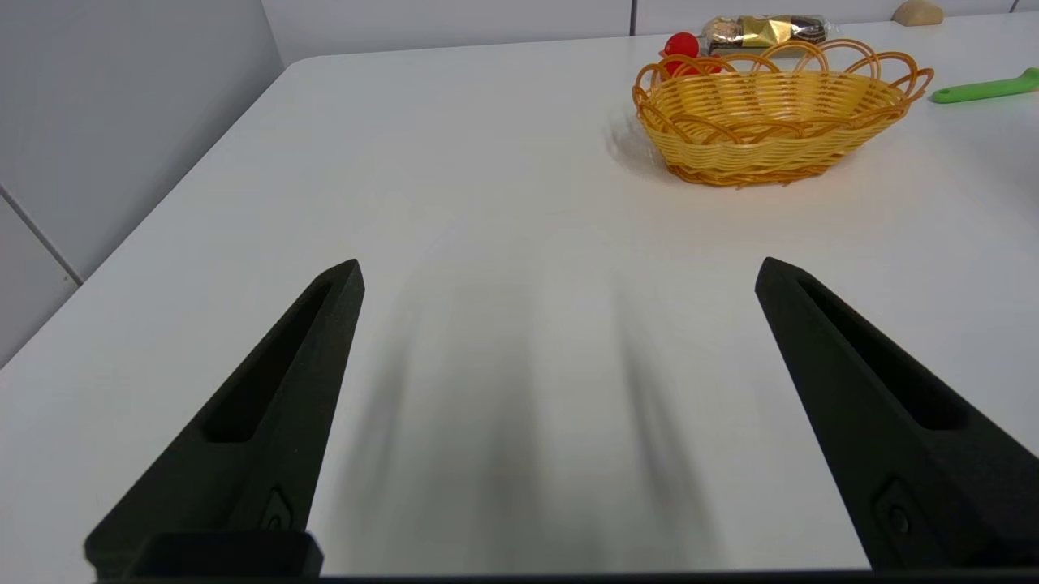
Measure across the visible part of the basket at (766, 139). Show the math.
Real span ≈ 17.1 cm
Edges: (645, 129), (919, 96)
Apparent span = sqrt((919 - 645)^2 + (129 - 96)^2) = 276 px
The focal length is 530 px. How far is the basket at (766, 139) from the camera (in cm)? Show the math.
Depth = focal length * real span / apparent span = 530 * 17.1 / 276 = 32.8 cm
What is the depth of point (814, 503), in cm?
17.8
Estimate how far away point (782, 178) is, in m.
0.33
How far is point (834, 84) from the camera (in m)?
0.35
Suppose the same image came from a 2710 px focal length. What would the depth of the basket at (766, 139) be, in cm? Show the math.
Depth = focal length * real span / apparent span = 2710 * 17.1 / 276 = 167.9 cm
